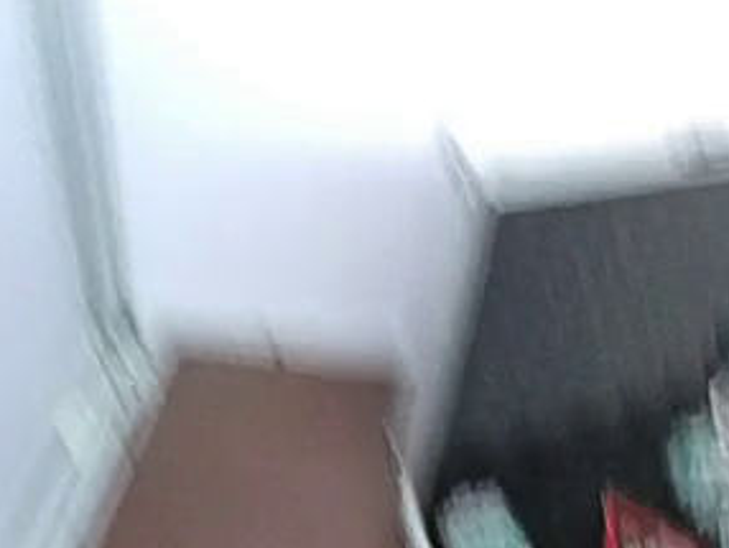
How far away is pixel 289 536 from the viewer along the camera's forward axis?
0.453m

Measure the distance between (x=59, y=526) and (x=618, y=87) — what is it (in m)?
0.402

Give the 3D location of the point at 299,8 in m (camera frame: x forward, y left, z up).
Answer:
(0.446, 0.033, 0.143)

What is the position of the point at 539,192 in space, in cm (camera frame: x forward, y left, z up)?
(29.6, -6.1, 2.8)

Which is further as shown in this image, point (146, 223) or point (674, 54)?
point (146, 223)

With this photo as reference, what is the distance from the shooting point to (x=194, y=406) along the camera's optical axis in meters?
0.536

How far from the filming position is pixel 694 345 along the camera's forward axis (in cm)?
42.0

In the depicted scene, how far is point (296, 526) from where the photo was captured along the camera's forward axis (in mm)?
459

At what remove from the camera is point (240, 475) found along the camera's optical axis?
1.603 feet

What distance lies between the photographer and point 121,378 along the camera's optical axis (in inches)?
22.80

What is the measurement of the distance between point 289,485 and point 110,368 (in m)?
0.179

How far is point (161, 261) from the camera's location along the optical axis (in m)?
0.554

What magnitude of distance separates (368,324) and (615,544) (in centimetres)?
21.6

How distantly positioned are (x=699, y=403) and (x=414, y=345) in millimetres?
192

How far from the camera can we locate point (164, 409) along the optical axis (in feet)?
1.744

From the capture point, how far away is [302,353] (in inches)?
22.90

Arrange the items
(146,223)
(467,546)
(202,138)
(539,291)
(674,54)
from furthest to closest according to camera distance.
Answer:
(146,223)
(202,138)
(674,54)
(467,546)
(539,291)

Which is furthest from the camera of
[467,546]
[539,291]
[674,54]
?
[674,54]

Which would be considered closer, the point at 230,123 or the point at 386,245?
the point at 230,123

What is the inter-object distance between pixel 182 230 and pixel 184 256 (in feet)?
0.063

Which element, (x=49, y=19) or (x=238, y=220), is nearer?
(x=49, y=19)

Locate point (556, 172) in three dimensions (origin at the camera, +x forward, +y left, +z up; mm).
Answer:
(299, -69, 36)

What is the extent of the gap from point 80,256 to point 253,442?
166 mm
